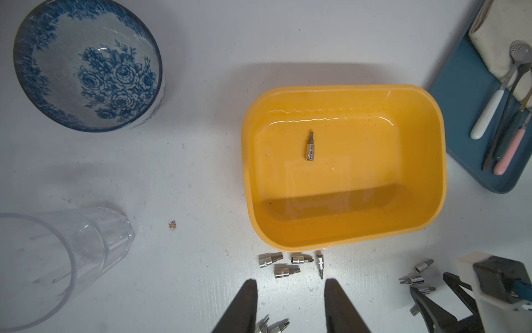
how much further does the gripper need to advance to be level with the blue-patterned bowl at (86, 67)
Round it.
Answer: ~17 centimeters.
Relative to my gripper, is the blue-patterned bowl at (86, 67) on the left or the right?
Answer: Left.
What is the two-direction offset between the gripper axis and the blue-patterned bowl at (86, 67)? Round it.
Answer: Left by 20 centimeters, up by 9 centimeters.
